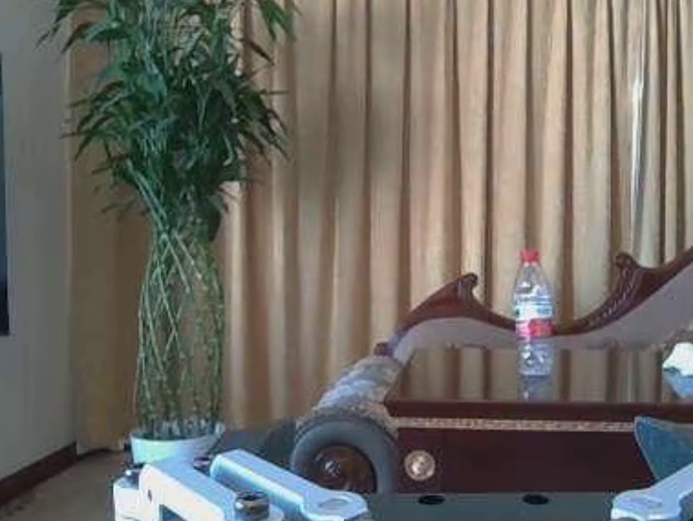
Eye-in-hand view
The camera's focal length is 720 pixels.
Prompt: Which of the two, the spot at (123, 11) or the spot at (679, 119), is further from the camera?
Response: the spot at (679, 119)

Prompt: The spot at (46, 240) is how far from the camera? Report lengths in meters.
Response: 3.26m

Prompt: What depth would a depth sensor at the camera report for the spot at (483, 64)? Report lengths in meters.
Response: 3.09m

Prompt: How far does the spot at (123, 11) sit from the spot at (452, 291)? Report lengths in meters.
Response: 1.48m

